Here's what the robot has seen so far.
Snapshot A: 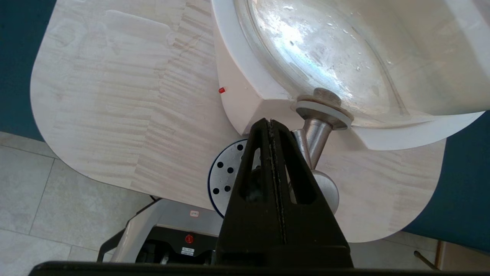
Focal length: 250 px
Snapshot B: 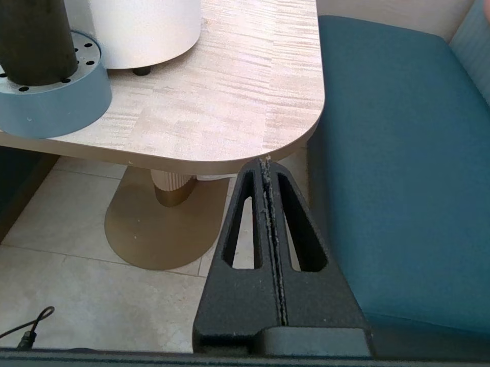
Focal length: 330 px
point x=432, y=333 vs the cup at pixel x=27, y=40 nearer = The cup at pixel x=27, y=40
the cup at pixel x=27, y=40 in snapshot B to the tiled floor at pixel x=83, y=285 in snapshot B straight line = 85.2 cm
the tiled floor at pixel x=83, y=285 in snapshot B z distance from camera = 93.8 cm
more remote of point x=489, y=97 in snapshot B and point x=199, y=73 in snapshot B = Point x=489, y=97 in snapshot B
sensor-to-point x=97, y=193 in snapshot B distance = 115.0 cm
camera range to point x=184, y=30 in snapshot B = 38.3 cm
